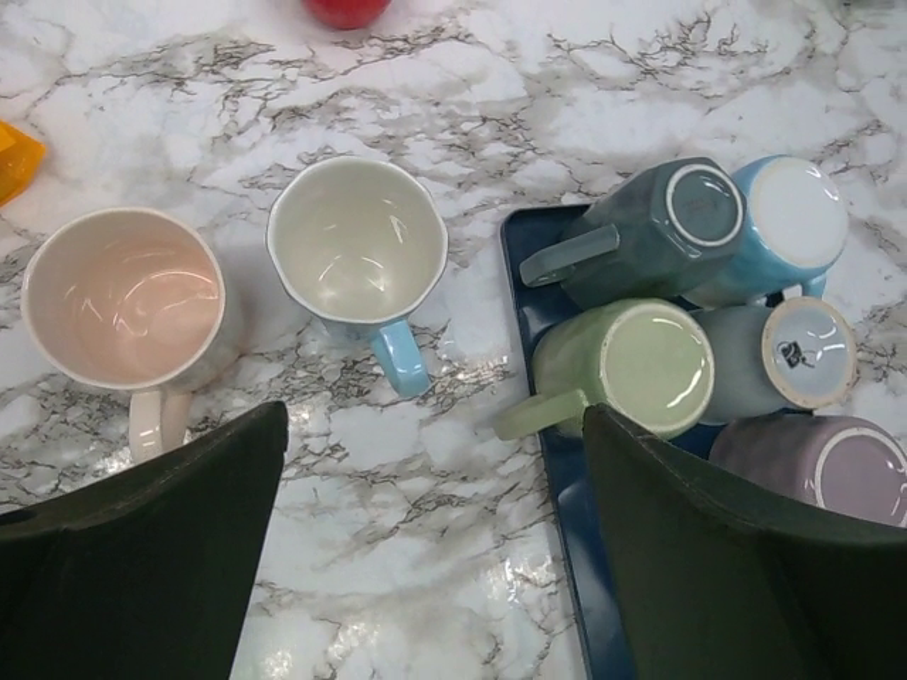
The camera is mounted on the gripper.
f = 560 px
Q1. Where should a highlight box go to cover the light blue mug seen at <795, 225>, right or left?
A1. right

Q2. If something struck the light blue mug seen at <795, 225> on its left as seen in the photo, would the light blue mug seen at <795, 225> move toward the edge or the middle of the frame?
A2. the edge

